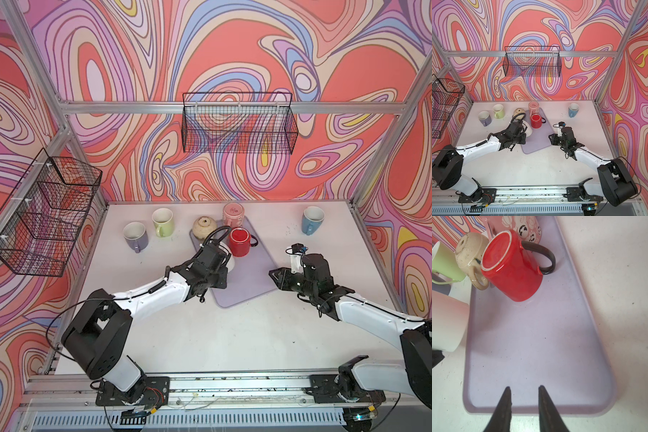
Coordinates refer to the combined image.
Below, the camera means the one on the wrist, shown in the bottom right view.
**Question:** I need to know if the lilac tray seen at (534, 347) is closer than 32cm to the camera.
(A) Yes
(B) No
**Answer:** (A) Yes

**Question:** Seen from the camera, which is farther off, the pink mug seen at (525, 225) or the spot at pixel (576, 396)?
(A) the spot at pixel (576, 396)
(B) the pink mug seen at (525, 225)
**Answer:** (B) the pink mug seen at (525, 225)

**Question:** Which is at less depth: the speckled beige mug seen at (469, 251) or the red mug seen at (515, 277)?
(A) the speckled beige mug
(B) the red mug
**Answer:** (B) the red mug

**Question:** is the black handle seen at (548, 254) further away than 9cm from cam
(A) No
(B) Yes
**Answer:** (B) Yes

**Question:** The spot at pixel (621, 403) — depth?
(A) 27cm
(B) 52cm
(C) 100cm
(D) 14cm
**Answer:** (D) 14cm

